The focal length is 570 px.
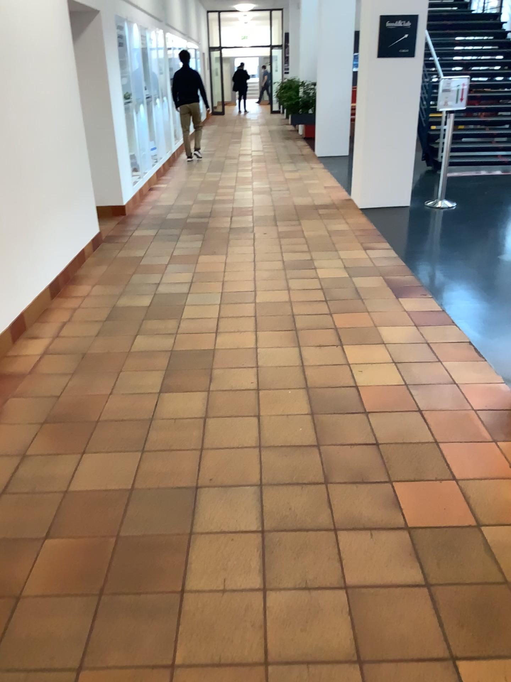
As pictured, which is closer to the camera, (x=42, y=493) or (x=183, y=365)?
(x=42, y=493)

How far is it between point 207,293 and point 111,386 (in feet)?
4.66

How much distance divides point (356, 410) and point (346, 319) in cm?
109

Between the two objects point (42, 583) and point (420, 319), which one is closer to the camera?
point (42, 583)

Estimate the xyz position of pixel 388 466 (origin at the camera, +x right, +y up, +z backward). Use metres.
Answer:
(0.54, -0.54, -2.29)

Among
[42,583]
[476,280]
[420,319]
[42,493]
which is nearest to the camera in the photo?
[42,583]

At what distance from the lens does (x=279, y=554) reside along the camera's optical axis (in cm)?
187

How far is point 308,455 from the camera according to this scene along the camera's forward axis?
2371mm

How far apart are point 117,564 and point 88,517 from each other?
0.28 meters

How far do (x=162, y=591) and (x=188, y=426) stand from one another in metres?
0.93

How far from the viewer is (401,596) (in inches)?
67.4

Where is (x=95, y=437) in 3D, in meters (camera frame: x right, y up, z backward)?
(-0.71, -0.46, -2.53)

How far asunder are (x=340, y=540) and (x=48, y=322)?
2.55 metres

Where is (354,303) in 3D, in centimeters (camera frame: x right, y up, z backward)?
(69, 21, -392)

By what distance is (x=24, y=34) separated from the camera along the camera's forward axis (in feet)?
12.1

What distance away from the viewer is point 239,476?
7.40ft

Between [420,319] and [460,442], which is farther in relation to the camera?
[420,319]

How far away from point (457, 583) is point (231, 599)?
27.6 inches

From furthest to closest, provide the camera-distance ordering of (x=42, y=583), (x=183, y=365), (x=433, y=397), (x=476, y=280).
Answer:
(x=476, y=280), (x=183, y=365), (x=433, y=397), (x=42, y=583)

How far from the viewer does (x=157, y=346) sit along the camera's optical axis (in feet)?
11.0

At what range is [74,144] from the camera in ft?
16.0

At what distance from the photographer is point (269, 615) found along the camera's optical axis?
1662 millimetres

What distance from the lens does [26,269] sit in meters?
3.68
